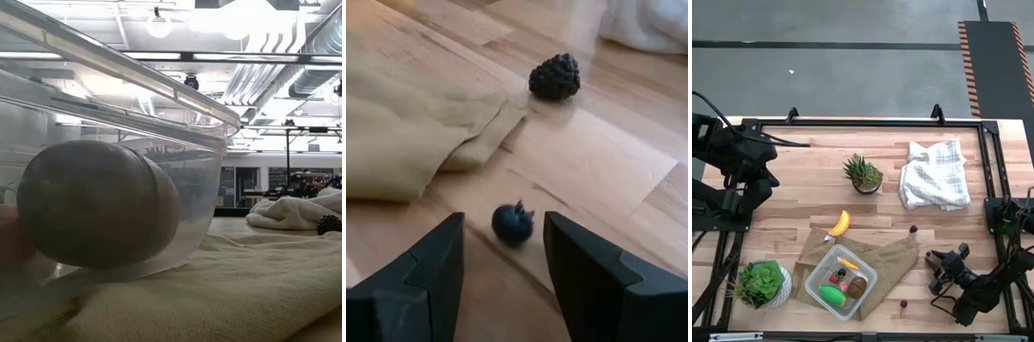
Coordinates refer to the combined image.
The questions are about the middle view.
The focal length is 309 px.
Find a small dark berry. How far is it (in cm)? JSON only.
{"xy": [511, 223], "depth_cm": 10.7}
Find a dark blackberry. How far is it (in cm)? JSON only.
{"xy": [554, 76], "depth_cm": 15.9}
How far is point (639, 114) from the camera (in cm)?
16.2
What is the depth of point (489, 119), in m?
0.150
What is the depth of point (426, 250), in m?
0.075
